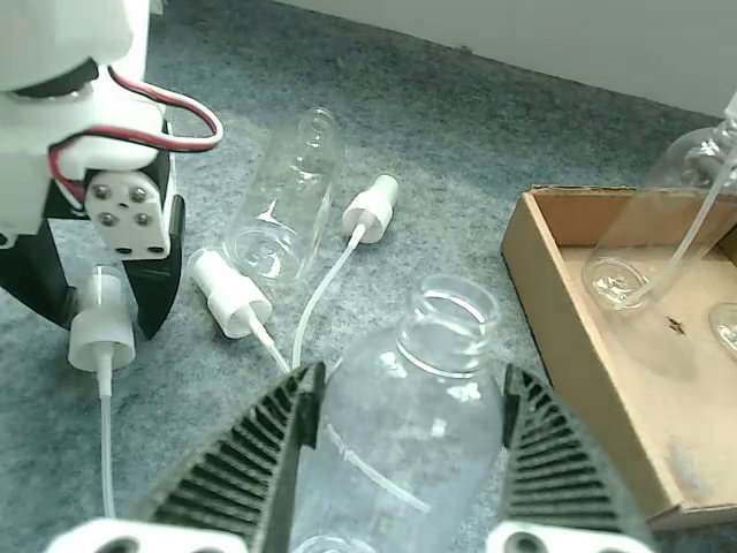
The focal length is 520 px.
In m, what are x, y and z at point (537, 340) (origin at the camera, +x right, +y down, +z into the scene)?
(0.075, 0.030, 0.250)

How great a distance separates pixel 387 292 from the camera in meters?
0.259

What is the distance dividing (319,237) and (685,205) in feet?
0.565

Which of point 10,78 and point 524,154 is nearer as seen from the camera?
point 10,78

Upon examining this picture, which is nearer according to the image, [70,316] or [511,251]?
[70,316]

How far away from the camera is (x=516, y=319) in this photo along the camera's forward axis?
261 mm

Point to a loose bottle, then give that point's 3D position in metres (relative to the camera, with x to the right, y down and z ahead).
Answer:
(289, 190), at (-0.052, -0.049, 0.293)

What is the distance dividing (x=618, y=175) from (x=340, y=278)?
0.215m

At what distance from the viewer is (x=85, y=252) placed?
245mm

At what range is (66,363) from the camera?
0.210 m

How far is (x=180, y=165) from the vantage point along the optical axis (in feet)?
0.959

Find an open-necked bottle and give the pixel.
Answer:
(426, 427)

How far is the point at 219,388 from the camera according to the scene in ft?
0.703

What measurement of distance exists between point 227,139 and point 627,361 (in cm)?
25.2

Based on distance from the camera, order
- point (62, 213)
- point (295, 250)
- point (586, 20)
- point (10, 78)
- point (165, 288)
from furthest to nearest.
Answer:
point (586, 20) → point (295, 250) → point (165, 288) → point (62, 213) → point (10, 78)

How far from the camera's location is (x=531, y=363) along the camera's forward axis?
0.245 m

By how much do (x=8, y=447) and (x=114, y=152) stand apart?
0.402 ft

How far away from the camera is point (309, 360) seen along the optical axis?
229mm

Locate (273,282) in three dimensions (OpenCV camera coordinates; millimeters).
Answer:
(-52, 3, 252)
